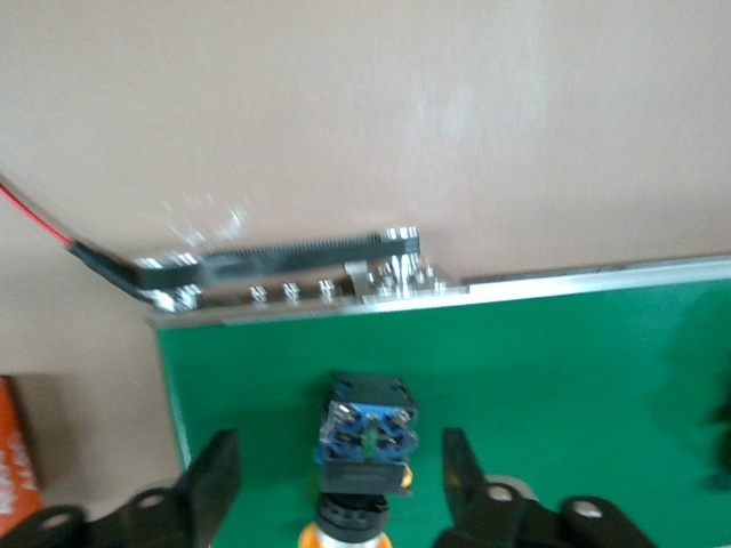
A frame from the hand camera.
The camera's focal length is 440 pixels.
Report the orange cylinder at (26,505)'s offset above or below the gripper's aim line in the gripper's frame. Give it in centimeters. down: 6.4
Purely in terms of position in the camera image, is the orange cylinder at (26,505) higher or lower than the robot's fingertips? lower
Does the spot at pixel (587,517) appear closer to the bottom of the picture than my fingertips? yes
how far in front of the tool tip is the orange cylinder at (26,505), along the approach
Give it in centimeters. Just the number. 6.4
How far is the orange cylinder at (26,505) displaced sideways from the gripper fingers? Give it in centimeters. left: 17.1
